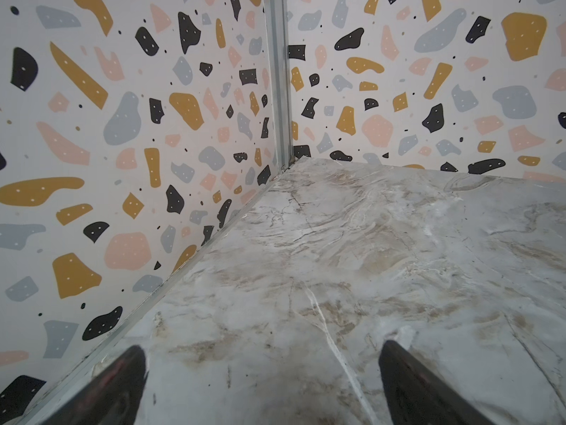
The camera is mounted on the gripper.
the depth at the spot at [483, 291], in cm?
25.6
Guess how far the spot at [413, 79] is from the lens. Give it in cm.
44.3
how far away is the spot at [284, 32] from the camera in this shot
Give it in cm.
47.7
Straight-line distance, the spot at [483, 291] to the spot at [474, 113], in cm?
30.7
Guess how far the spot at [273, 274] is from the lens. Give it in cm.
29.0
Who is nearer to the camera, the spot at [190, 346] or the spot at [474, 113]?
spot at [190, 346]
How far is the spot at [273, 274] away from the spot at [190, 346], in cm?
11.7
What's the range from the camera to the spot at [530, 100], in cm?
39.8
